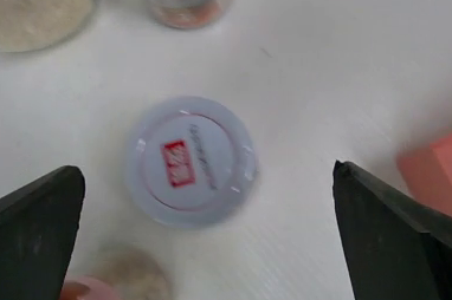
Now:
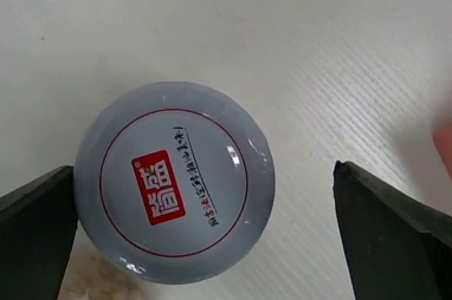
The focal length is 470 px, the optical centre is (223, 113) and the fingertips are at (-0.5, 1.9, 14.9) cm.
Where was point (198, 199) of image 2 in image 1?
[203, 172]
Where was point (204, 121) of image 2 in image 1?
[210, 121]
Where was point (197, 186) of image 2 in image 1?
[203, 164]
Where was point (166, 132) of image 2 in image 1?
[185, 128]
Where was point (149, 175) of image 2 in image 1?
[172, 155]
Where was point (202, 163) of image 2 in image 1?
[207, 149]
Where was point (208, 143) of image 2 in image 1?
[212, 136]
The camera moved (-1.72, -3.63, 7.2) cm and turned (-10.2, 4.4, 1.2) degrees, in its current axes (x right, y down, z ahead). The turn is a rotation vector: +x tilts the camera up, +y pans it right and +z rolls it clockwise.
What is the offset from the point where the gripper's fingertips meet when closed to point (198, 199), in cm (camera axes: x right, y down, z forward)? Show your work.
In image 1: (203, 172)
Lens distortion: small
Without the rotation = (203, 172) rotated by (10.2, -4.4, -1.2) degrees = (167, 89)
Parallax in y = 89 − 199 = -110 px
Pixels from centre = 89 − 113 = -24 px
Depth = (focal length × move down − pixels from centre × move ahead) ÷ parallax = (470 × (-3.63) − (-24) × 7.2) ÷ (-110) = (-1706.1 − (-172.8)) ÷ (-110) = -1533.3 ÷ (-110) = 13.9 cm
Right of the camera = (x − centre x) × depth ÷ focal length = (198 − 223) × 13.9 ÷ 470 = -0.7 cm
Down from the camera = (y − centre y) × depth ÷ focal length = (199 − 113) × 13.9 ÷ 470 = 2.5 cm
Offset = (right, down, depth) − fingertips = (-0.7, 2.5, 13.9) − (-0.5, 1.9, 14.9) = (-0.2, 0.6, -1.0) cm
If I closed now, would that point be between the fingertips? yes
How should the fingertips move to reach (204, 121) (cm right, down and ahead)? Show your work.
In image 1: (210, 121)
Lens distortion: small
Without the rotation = (210, 121) rotated by (10.2, -4.4, -1.2) degrees = (173, 37)
Parallax in y = 37 − 121 = -84 px
Pixels from centre = 37 − 113 = -76 px
Depth = (focal length × move down − pixels from centre × move ahead) ÷ parallax = (470 × (-3.63) − (-76) × 7.2) ÷ (-84) = (-1706.1 − (-547.2)) ÷ (-84) = -1158.9 ÷ (-84) = 13.8 cm
Right of the camera = (x − centre x) × depth ÷ focal length = (204 − 223) × 13.8 ÷ 470 = -0.6 cm
Down from the camera = (y − centre y) × depth ÷ focal length = (121 − 113) × 13.8 ÷ 470 = 0.2 cm
Offset = (right, down, depth) − fingertips = (-0.6, 0.2, 13.8) − (-0.5, 1.9, 14.9) = (-0.1, -1.7, -1.1) cm
If I closed now, would that point be between the fingertips? no
